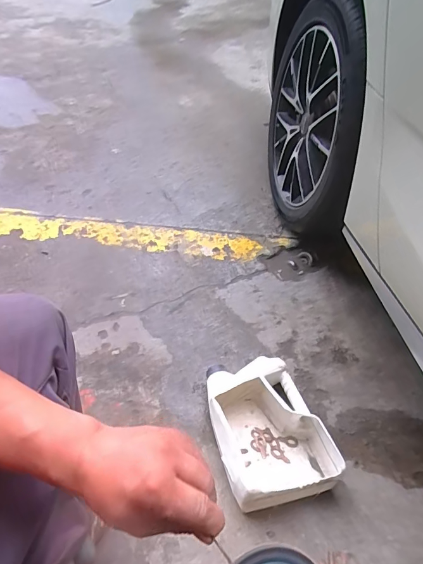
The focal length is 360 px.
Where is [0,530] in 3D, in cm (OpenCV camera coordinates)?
(-19.5, 22.9, 33.6)

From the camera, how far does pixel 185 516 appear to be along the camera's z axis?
265 mm

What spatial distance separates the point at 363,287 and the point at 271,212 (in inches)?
16.96

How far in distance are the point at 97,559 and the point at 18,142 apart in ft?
4.987

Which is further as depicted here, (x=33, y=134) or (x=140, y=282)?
(x=33, y=134)

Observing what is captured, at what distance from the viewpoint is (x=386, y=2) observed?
0.617 meters

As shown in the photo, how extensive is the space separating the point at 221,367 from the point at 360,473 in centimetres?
35.7

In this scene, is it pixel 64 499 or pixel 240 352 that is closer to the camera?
pixel 64 499

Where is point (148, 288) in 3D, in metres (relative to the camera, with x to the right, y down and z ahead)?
(-0.181, 0.019, 1.042)

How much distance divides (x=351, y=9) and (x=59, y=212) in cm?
101.8

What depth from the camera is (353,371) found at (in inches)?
35.98

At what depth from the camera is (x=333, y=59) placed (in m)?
0.933

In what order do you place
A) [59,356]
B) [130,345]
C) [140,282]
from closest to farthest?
[59,356]
[130,345]
[140,282]

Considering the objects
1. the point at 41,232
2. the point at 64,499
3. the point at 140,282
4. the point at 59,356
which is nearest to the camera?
the point at 59,356

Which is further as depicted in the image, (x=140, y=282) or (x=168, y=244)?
(x=168, y=244)

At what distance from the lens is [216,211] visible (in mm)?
1317

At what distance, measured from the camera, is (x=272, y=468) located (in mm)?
740

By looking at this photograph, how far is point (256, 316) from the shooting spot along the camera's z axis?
1.008 meters

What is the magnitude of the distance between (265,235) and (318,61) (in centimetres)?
52.0

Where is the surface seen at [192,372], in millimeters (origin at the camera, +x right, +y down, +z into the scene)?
(-47, 223, 891)

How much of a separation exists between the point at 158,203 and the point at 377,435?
98.0 cm

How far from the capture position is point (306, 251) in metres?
1.207

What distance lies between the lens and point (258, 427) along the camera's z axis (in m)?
0.800
